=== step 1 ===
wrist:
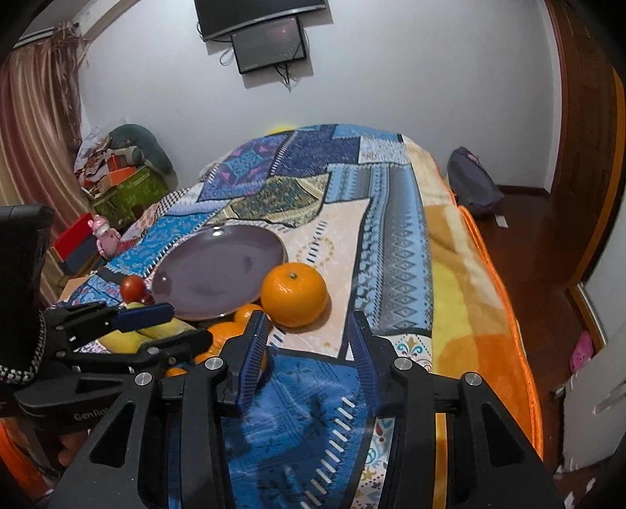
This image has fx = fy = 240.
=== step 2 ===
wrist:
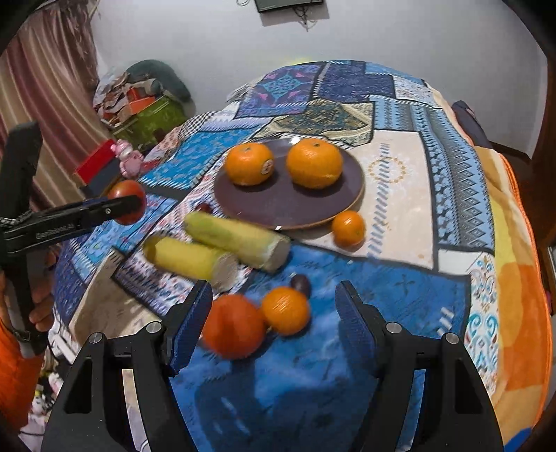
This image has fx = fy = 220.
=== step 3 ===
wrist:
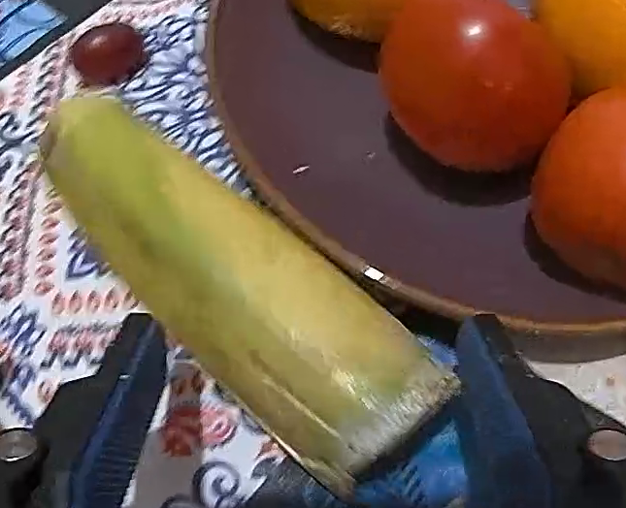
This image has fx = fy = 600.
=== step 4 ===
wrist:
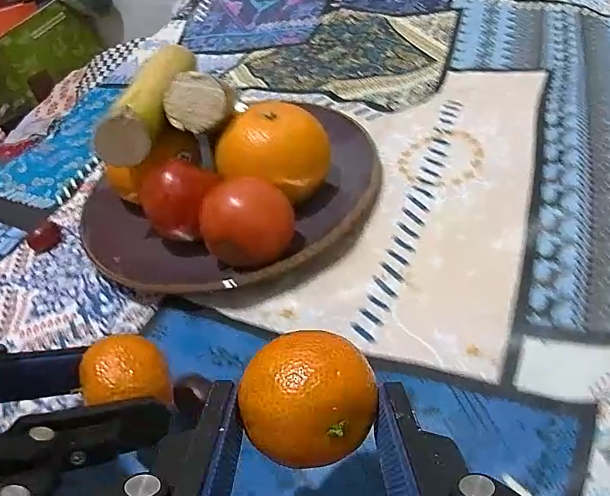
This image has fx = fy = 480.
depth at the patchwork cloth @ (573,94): 27.2 cm.
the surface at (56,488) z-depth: 9.6 cm.
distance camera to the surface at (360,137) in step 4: 30.5 cm.
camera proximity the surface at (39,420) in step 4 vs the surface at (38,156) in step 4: The surface at (39,420) in step 4.
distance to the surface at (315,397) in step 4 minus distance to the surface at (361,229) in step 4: -15.9 cm.
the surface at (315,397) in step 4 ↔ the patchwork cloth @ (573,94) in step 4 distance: 28.0 cm.
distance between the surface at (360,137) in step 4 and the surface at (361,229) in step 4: 7.5 cm.
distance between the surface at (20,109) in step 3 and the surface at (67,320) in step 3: 8.7 cm.
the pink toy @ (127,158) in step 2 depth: 80.4 cm.
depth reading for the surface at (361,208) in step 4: 25.6 cm.
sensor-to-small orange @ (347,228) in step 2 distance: 19.2 cm.
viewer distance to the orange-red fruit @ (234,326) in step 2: 12.9 cm.
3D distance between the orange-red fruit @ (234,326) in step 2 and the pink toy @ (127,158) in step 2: 103.1 cm.
